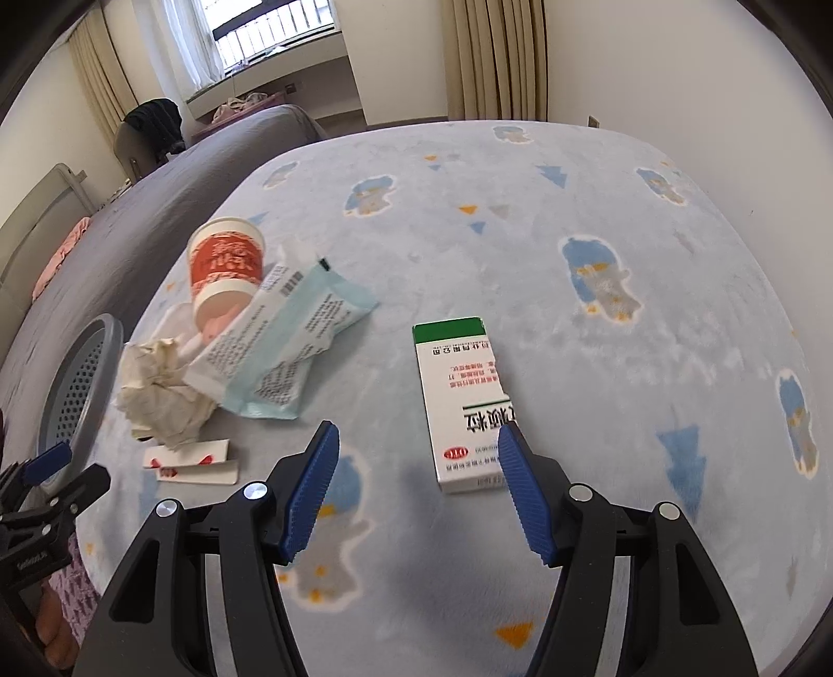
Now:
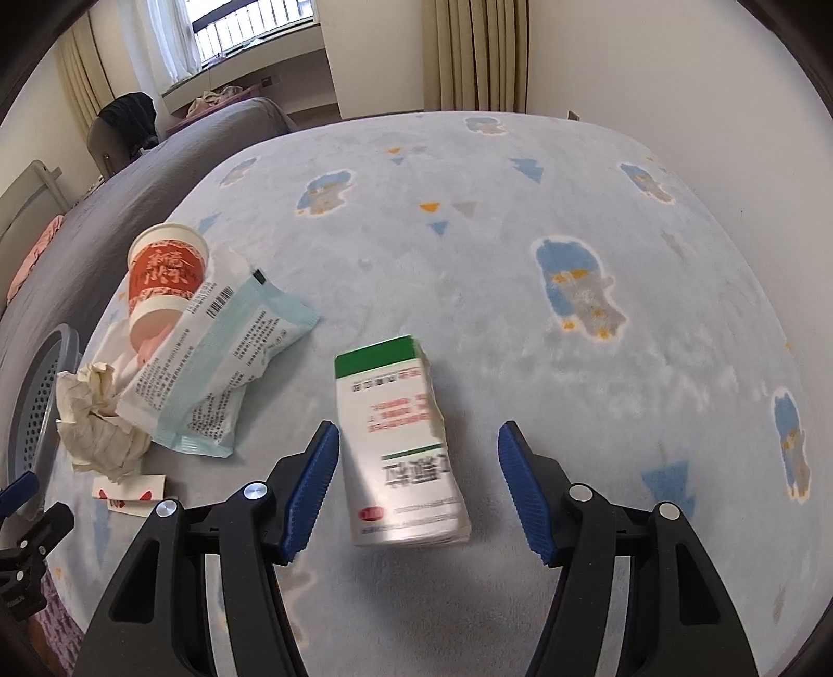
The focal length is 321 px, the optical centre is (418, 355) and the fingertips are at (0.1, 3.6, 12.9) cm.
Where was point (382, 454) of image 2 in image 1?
[463, 405]
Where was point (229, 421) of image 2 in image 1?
[297, 388]
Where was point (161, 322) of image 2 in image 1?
[228, 302]
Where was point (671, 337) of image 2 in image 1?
[681, 321]
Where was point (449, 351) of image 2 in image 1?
[492, 328]
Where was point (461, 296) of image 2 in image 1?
[499, 285]
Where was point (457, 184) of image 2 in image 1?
[491, 189]
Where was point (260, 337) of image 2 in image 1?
[328, 314]
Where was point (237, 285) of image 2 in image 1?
[305, 270]
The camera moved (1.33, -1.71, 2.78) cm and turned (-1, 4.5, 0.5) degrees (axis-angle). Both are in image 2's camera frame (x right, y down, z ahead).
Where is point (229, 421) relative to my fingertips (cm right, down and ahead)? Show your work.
Match in image 1: (297, 388)
Lens distortion: too large to triangulate
Estimated depth ≈ 14.1 cm
Right of the camera ≈ -9.7 cm
Down from the camera ≈ 3.3 cm
Offset = (right, down, depth) - fingertips = (-9.7, 3.3, 14.1) - (0.1, 3.6, 12.9) = (-9.8, -0.3, 1.2) cm
Would closing now pinch that exact spot? no
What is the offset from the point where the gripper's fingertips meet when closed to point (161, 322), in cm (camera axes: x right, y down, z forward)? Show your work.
Match in image 1: (228, 302)
Lens distortion: too large to triangulate
Estimated depth ≈ 14.4 cm
Right of the camera ≈ -15.3 cm
Down from the camera ≈ -2.0 cm
Offset = (right, down, depth) - fingertips = (-15.3, -2.0, 14.4) - (0.1, 3.6, 12.9) = (-15.4, -5.6, 1.5) cm
Would closing now pinch that exact spot? no
